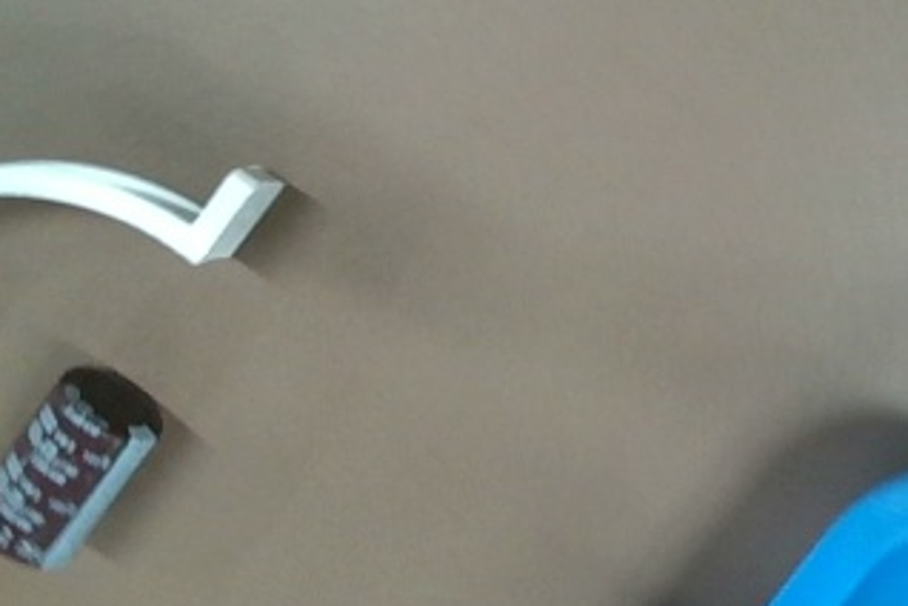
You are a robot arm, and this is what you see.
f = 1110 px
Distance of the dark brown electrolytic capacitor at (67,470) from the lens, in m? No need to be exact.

0.28m.

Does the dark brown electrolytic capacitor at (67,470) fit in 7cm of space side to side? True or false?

True.

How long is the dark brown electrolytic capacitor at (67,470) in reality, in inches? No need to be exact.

2in.

